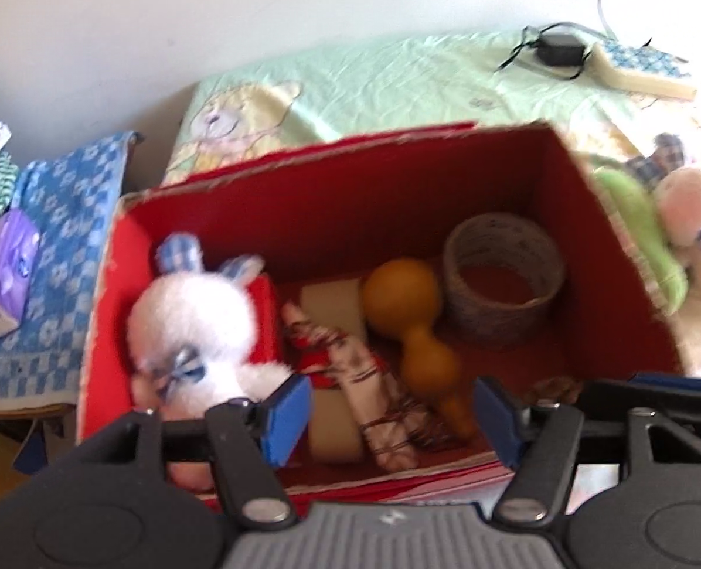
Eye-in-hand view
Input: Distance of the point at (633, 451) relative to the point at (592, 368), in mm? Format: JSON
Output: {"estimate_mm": 205}
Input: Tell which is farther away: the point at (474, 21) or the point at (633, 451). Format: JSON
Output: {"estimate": "point at (474, 21)"}
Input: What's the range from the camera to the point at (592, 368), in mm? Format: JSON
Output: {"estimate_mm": 243}
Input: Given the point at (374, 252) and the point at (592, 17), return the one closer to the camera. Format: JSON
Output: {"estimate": "point at (374, 252)"}
